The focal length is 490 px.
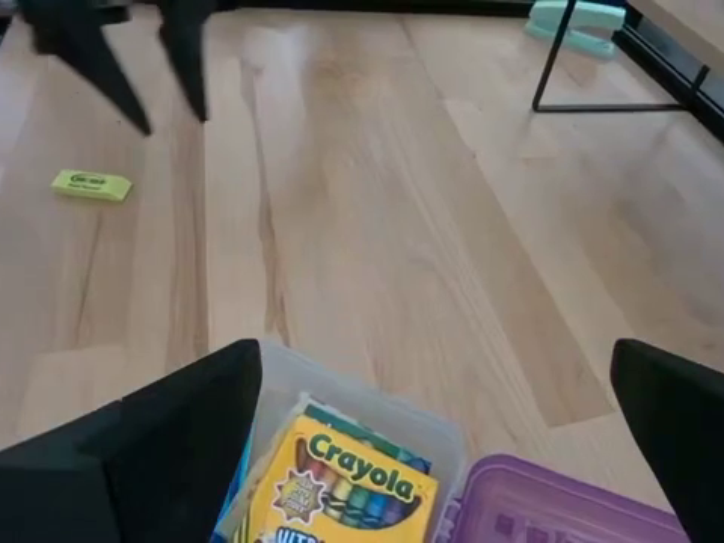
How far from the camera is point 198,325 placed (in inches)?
11.85

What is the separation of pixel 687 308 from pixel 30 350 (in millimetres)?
432

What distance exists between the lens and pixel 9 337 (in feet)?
0.933

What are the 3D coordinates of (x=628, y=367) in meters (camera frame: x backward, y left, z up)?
(-0.098, -0.055, -0.020)

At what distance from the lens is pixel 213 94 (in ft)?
1.517

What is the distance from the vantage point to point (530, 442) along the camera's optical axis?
0.271 meters

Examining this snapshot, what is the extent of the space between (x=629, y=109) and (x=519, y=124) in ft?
0.494

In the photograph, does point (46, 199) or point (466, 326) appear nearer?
point (466, 326)

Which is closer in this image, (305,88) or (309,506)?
(309,506)

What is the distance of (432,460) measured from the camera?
232mm

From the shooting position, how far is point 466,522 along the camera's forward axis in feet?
0.756

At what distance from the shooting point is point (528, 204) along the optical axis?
1.331 ft

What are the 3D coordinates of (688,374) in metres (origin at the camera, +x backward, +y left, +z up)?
(-0.081, -0.057, -0.018)

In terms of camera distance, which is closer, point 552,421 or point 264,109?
point 552,421

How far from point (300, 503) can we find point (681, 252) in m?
0.360

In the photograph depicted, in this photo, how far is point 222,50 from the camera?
0.515 meters

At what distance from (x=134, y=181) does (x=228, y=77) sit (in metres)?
0.167
